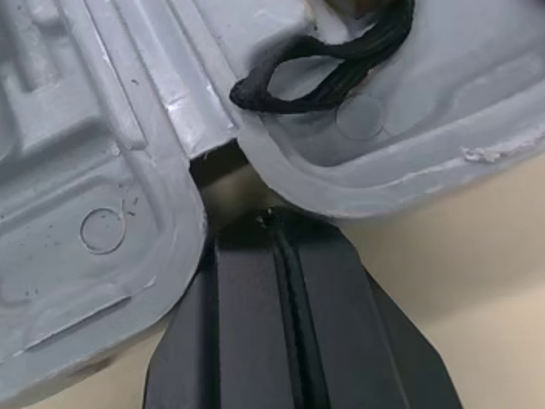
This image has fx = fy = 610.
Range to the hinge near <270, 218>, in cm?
9.2 cm
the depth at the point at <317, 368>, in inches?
2.5 in
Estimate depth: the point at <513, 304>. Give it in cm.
10.4 cm
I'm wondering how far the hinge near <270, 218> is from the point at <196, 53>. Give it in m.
0.028 m
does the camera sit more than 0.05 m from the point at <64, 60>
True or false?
true
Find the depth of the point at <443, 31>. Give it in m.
0.102 m
